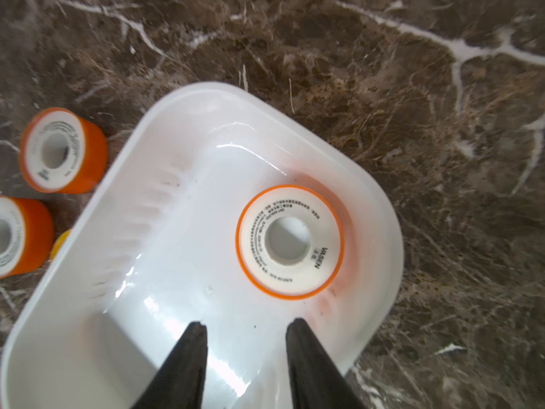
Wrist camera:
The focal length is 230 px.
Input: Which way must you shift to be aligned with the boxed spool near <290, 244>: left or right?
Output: Right, as far as I can tell.
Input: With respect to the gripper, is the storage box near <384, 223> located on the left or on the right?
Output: My answer: right.
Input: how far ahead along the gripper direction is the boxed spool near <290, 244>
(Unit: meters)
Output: The boxed spool near <290, 244> is 0.073 m ahead.
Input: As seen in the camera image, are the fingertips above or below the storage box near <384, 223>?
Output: In the camera image, the fingertips are below the storage box near <384, 223>.
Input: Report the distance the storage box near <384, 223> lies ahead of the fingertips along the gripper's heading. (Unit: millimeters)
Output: 35 mm along the approach axis.
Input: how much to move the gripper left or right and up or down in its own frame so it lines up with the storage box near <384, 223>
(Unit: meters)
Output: Move 0.066 m right and 0.027 m up.
